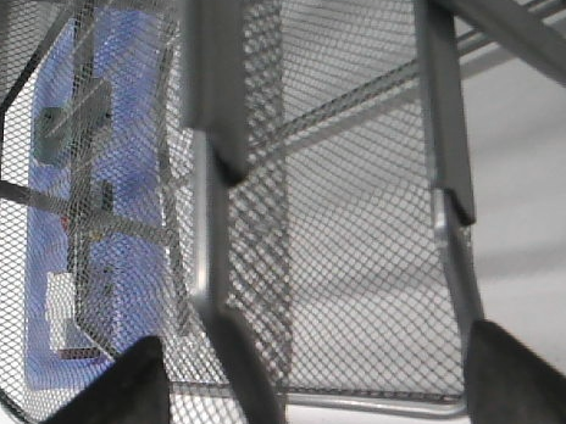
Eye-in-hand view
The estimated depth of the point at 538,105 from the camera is 19 cm.
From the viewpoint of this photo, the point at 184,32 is 10 cm away.
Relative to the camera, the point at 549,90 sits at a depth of 19 cm.
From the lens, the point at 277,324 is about 10 cm away.
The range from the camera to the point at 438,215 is 13 cm.
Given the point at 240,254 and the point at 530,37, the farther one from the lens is the point at 530,37.
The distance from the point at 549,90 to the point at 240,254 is 14 cm.
